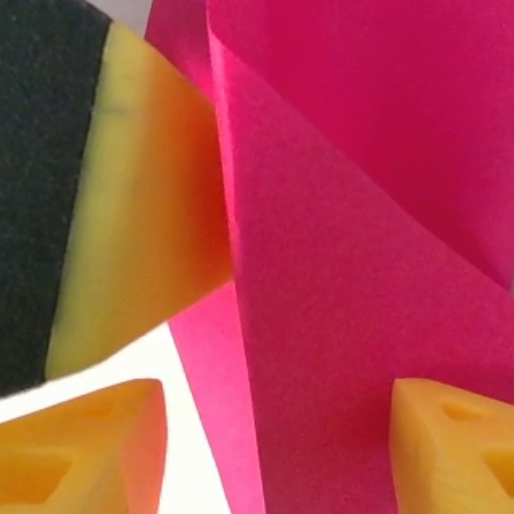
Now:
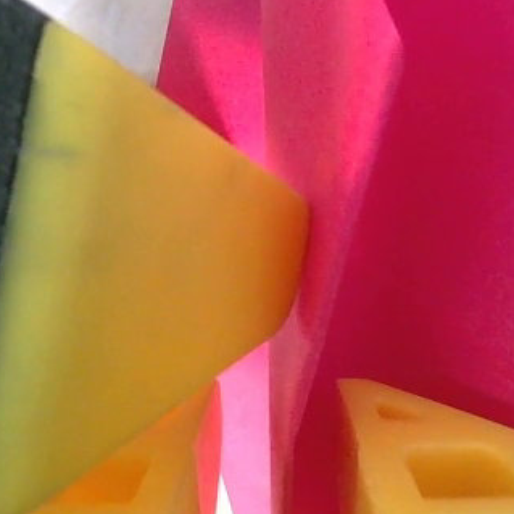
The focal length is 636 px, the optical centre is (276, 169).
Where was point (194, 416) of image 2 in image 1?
moved
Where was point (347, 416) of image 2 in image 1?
on the gripper
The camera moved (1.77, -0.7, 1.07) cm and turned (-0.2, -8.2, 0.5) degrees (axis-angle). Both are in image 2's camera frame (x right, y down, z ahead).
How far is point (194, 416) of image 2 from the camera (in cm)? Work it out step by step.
Match in image 1: it moved, so can't triangulate
Depth ≈ 7.6 cm
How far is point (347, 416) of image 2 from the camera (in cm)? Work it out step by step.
Match in image 1: it moves with the camera, so can't triangulate
Depth ≈ 7.8 cm
